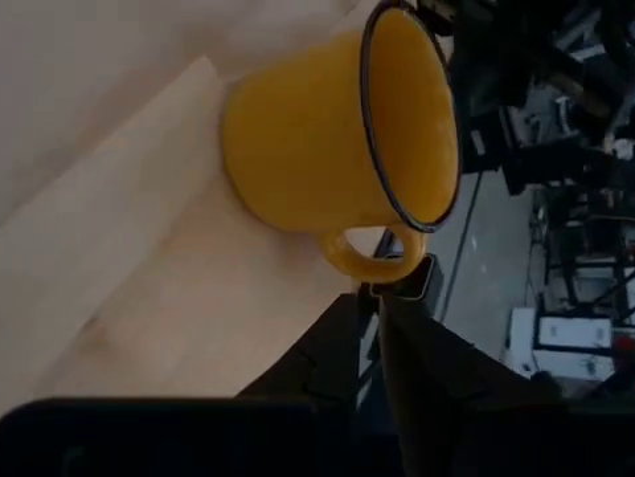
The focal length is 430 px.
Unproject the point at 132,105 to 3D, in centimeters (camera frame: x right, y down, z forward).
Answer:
(-8.6, -6.2, 20.2)

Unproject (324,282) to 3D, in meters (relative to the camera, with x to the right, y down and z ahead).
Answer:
(0.006, 0.033, 0.319)

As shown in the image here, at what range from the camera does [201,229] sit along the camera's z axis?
0.758 feet

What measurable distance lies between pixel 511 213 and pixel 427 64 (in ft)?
13.105

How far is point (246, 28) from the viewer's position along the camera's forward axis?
26.3 centimetres

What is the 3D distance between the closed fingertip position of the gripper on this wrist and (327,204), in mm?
124

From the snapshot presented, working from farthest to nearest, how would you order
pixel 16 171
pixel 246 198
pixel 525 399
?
pixel 246 198 → pixel 16 171 → pixel 525 399

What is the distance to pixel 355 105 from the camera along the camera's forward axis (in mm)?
190

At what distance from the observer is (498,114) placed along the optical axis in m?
0.652

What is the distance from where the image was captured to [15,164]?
0.163 metres

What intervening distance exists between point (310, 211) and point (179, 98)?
0.292ft

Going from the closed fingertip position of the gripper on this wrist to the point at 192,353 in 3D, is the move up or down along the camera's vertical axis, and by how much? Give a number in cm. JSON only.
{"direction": "down", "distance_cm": 3.9}

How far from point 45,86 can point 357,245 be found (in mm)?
234

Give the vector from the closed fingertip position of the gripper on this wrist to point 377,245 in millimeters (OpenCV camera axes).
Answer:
(39, -14, 264)

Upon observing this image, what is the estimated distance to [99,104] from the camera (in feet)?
0.621

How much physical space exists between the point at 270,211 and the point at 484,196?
3.346 m

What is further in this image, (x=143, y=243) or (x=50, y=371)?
(x=143, y=243)

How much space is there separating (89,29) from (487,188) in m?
3.483

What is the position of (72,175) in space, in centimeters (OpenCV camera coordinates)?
(-10.1, -2.6, 17.9)

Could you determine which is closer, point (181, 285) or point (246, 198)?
point (181, 285)

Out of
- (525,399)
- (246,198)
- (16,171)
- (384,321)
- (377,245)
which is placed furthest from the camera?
(377,245)

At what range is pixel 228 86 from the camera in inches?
9.81

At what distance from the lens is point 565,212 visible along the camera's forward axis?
13.159 ft

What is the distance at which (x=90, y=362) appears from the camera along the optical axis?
0.182 m

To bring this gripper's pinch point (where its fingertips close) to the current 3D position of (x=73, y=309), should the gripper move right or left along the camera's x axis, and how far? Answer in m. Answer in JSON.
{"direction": "left", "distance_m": 0.114}

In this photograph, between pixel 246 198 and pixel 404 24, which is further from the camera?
pixel 246 198

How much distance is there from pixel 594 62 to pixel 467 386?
28.4 cm
